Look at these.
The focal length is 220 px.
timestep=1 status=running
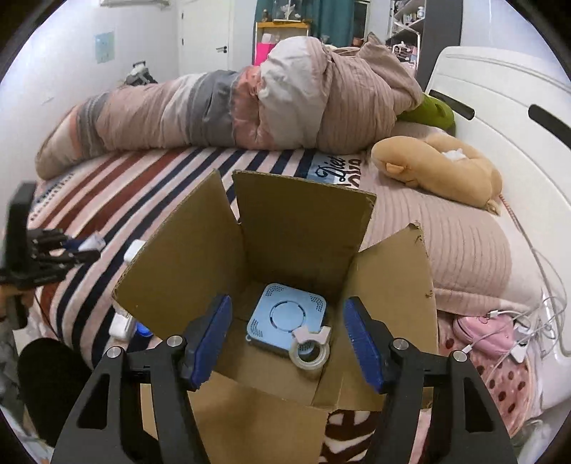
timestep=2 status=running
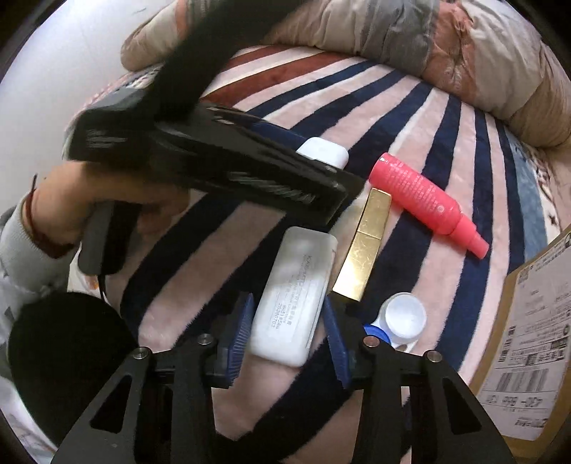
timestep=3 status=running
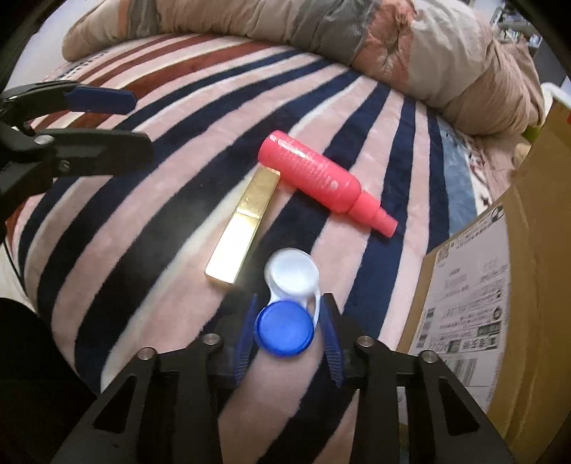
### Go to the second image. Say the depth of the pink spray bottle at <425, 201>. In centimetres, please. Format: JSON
{"value_cm": 14}

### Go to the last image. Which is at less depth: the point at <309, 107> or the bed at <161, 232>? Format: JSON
{"value": "bed at <161, 232>"}

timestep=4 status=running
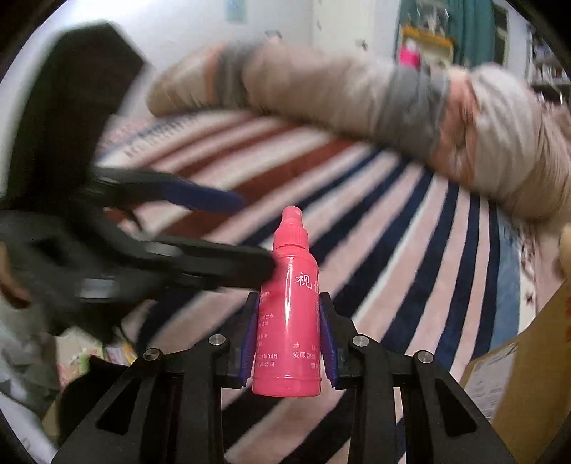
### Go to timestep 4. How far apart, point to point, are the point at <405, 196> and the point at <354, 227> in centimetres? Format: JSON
{"value_cm": 16}

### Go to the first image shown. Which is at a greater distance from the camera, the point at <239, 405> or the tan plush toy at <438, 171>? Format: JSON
{"value": "tan plush toy at <438, 171>"}

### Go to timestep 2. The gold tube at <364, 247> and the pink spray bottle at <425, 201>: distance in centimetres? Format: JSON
{"value_cm": 6}

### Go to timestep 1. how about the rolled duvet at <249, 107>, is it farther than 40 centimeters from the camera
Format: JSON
{"value": true}

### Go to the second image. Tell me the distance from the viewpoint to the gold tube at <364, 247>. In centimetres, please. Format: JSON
{"value_cm": 13}

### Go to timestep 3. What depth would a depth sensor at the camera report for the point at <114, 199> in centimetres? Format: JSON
{"value_cm": 13}

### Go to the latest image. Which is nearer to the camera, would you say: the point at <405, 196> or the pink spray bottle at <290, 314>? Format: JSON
{"value": "pink spray bottle at <290, 314>"}

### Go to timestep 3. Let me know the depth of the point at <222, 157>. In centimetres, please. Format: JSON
{"value_cm": 17}

